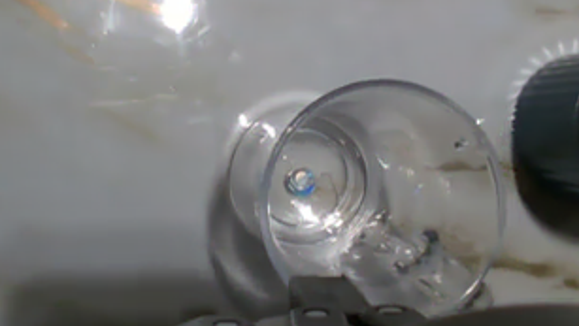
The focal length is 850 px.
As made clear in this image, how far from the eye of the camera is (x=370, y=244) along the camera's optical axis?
0.46 m

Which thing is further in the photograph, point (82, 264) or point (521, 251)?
point (521, 251)

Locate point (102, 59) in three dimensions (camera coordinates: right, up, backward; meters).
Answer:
(-0.093, 0.052, -0.419)

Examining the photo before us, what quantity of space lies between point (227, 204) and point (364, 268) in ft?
0.26

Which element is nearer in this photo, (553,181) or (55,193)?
(55,193)

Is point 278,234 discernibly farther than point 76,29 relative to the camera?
Yes

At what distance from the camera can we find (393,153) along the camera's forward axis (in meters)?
0.45

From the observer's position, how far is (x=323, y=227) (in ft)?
1.47

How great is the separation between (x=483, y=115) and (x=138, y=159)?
0.18 metres

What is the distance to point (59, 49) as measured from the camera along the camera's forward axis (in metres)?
0.41

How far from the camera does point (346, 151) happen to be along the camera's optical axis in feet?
1.47

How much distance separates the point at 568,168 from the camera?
421 mm

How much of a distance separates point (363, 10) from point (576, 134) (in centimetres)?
11.9

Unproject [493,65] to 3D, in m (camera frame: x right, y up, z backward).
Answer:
(0.106, 0.052, -0.463)

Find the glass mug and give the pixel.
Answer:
[376,200]

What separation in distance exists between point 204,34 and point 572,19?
0.20 m

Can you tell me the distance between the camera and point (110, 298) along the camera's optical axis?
42.8 centimetres

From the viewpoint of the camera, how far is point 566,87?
0.42 meters
